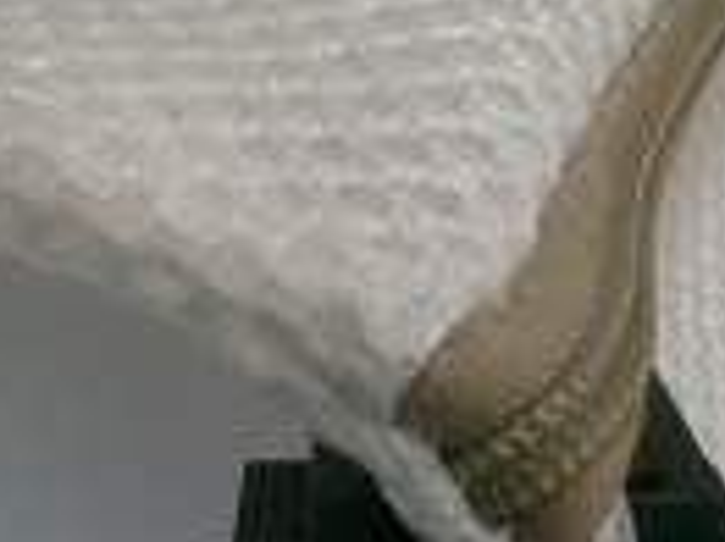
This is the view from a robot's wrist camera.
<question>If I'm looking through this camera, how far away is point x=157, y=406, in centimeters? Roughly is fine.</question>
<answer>13 cm</answer>
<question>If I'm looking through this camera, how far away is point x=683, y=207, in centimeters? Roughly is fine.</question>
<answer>14 cm</answer>
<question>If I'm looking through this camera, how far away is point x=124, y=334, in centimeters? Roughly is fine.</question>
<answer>13 cm</answer>
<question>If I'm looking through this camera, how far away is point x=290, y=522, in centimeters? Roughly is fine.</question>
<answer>8 cm</answer>
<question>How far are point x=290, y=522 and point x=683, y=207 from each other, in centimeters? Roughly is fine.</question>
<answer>8 cm</answer>
